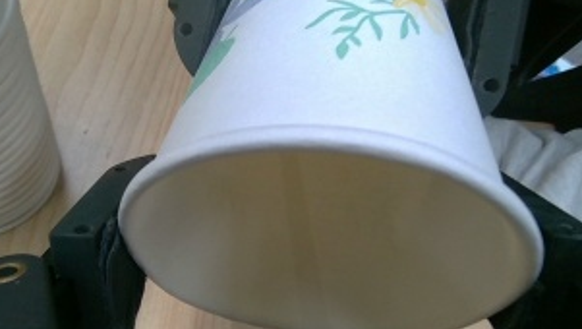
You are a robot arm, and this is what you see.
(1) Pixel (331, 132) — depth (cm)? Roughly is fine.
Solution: 5 cm or so.
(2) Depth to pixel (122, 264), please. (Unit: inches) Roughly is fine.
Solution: Looks like 3 in.
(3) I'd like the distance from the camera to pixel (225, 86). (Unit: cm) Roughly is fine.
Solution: Close to 6 cm.
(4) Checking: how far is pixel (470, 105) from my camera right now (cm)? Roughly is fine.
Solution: Pixel (470, 105) sits about 7 cm away.
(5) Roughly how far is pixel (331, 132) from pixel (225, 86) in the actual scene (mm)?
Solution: It's about 20 mm.
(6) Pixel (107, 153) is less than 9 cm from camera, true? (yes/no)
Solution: No
